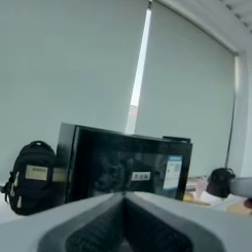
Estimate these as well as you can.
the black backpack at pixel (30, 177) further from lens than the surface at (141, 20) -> nope
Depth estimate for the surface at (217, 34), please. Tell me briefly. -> Maybe 183.1 centimetres.
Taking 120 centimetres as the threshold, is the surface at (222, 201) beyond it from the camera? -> yep
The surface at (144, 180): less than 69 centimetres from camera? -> yep
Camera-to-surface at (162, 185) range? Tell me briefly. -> Looks like 44.9 centimetres.
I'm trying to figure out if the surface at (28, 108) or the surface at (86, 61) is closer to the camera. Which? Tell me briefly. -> The surface at (28, 108).
